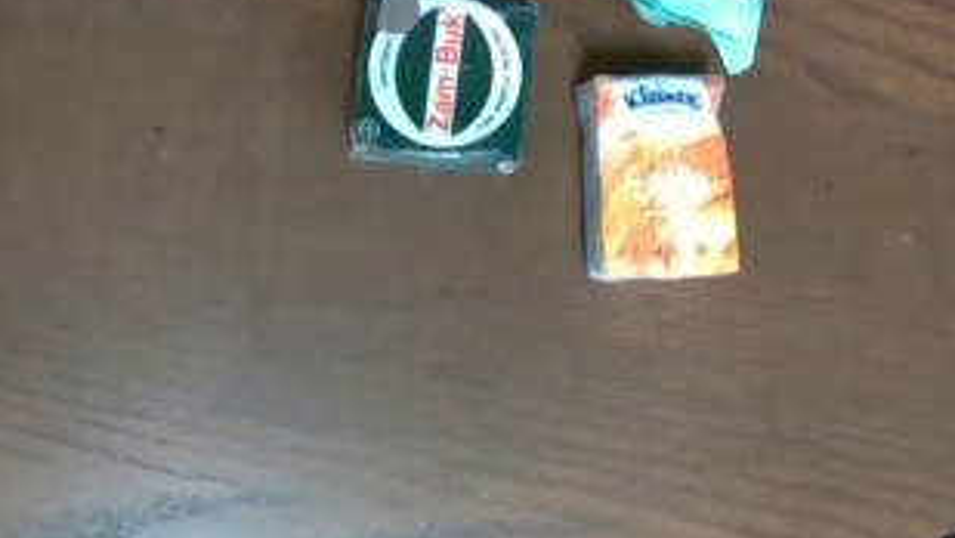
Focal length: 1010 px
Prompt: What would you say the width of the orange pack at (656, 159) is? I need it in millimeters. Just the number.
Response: 51

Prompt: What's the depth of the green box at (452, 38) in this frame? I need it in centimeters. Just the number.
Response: 36.2

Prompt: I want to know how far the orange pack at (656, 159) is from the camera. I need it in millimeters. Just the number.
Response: 357

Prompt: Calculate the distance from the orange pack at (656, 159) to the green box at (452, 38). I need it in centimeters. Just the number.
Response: 8.5

